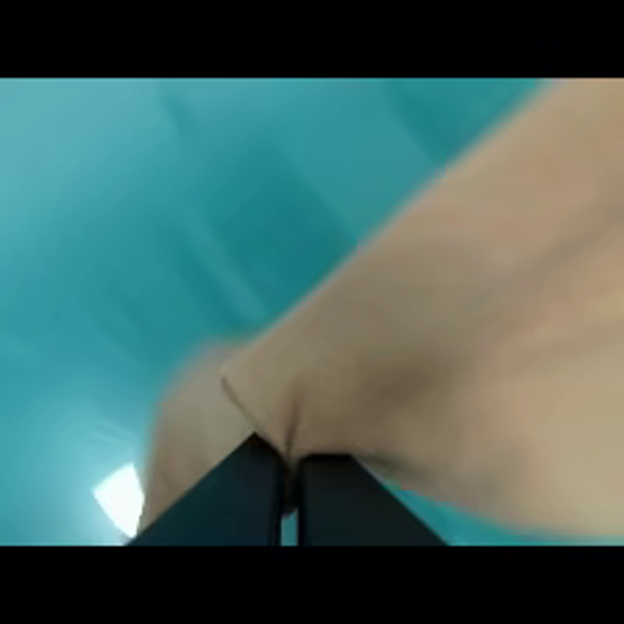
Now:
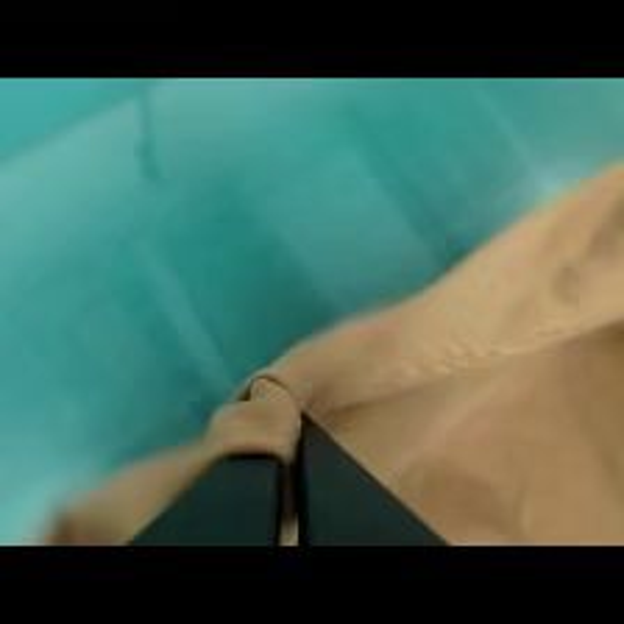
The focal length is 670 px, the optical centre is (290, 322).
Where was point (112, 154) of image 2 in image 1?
out of view
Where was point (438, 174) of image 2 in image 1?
out of view
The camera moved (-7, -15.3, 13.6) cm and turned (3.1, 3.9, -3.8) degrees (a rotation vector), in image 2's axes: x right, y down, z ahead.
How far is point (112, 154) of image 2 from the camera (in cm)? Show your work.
Same point in image 1: out of view, so can't triangulate
Depth ≈ 40.5 cm
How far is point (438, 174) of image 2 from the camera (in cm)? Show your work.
Same point in image 1: out of view, so can't triangulate
Depth ≈ 43.1 cm
